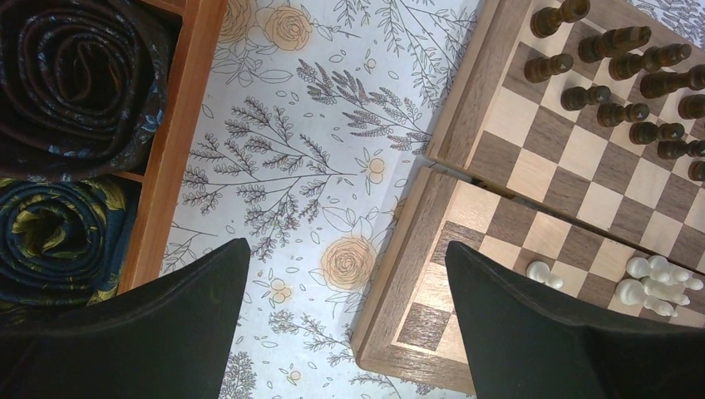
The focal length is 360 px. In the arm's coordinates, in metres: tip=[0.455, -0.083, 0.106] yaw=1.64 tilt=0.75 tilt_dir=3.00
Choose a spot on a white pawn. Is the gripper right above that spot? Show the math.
White pawn: pixel (630, 293)
Spot straight below the gripper: (322, 210)
Error right in the picture ≈ 0.226 m
Error up in the picture ≈ -0.062 m
Picture right, in the arm's axes = (cos(yaw), sin(yaw)) = (cos(1.64), sin(1.64)) = (-0.069, 0.998)
Picture up, in the arm's axes = (-sin(yaw), cos(yaw)) = (-0.998, -0.069)
Move = error right × picture right + error up × picture up = 0.226 × (-0.069, 0.998) + (-0.062) × (-0.998, -0.069) = (0.046, 0.230) m
Goal = tip + move = (0.455, -0.083) + (0.046, 0.230) = (0.501, 0.147) m
Distance to move = √(0.046² + 0.230²) = 0.235 m
Lined up (within 0.02 m)? 0.235 ≥ 0.02, so no
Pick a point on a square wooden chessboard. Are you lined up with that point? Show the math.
Square wooden chessboard: pixel (407, 340)
Spot straight below the gripper: (322, 210)
Error right in the picture ≈ 0.055 m
Error up in the picture ≈ -0.087 m
Picture right, in the arm's axes = (cos(yaw), sin(yaw)) = (cos(1.64), sin(1.64)) = (-0.069, 0.998)
Picture up, in the arm's axes = (-sin(yaw), cos(yaw)) = (-0.998, -0.069)
Move = error right × picture right + error up × picture up = 0.055 × (-0.069, 0.998) + (-0.087) × (-0.998, -0.069) = (0.083, 0.061) m
Goal = tip + move = (0.455, -0.083) + (0.083, 0.061) = (0.538, -0.022) m
Distance to move = √(0.083² + 0.061²) = 0.103 m
Lined up (within 0.02 m)? 0.103 ≥ 0.02, so no
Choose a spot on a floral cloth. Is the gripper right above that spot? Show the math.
Floral cloth: pixel (327, 93)
Spot straight below the gripper: (322, 210)
Error right in the picture ≈ 0.003 m
Error up in the picture ≈ 0.078 m
Picture right, in the arm's axes = (cos(yaw), sin(yaw)) = (cos(1.64), sin(1.64)) = (-0.069, 0.998)
Picture up, in the arm's axes = (-sin(yaw), cos(yaw)) = (-0.998, -0.069)
Move = error right × picture right + error up × picture up = 0.003 × (-0.069, 0.998) + 0.078 × (-0.998, -0.069) = (-0.078, -0.002) m
Goal = tip + move = (0.455, -0.083) + (-0.078, -0.002) = (0.377, -0.085) m
Distance to move = √((-0.078)² + (-0.002)²) = 0.078 m
Lined up (within 0.02 m)? 0.078 ≥ 0.02, so no
